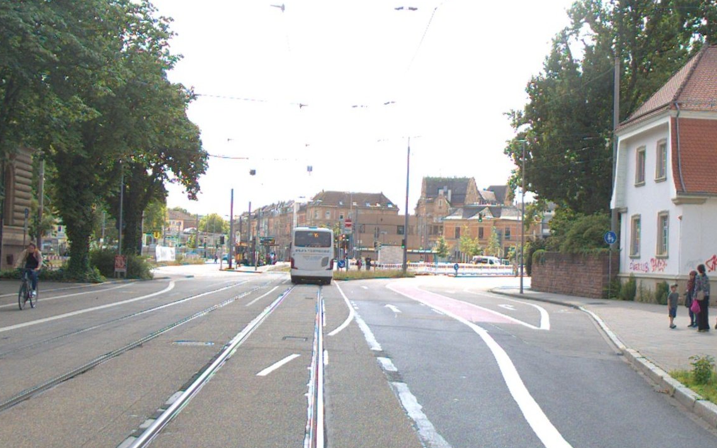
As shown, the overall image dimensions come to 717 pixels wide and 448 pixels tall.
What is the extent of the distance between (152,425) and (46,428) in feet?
3.08

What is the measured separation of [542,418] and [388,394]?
1828mm

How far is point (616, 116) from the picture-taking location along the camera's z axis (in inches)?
2086

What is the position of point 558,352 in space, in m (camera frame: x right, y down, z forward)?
(3.95, 2.42, 19.87)

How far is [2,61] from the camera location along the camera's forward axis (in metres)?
28.1

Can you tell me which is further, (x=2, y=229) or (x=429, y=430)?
(x=2, y=229)

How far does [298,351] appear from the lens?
16.3 metres

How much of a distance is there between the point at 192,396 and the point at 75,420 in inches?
86.6

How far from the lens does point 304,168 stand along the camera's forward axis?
5049cm

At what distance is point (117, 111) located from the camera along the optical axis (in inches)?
1814

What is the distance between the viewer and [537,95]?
6634 cm

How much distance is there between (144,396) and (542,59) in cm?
5819

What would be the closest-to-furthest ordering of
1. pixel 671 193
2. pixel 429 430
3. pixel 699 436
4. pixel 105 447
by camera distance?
1. pixel 105 447
2. pixel 429 430
3. pixel 699 436
4. pixel 671 193

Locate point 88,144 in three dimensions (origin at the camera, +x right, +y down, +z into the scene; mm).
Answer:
(-12592, -3530, 48093)

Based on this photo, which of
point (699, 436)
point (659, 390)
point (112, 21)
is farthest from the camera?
point (112, 21)

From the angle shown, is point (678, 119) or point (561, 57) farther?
point (561, 57)

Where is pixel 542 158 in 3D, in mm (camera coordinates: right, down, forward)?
(12010, -4014, 65779)

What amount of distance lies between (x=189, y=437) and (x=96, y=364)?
595cm

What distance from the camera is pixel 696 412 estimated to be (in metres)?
12.3

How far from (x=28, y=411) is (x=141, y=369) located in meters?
3.65

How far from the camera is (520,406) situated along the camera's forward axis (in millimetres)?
11717

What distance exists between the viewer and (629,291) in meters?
47.6

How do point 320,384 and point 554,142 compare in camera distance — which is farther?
point 554,142
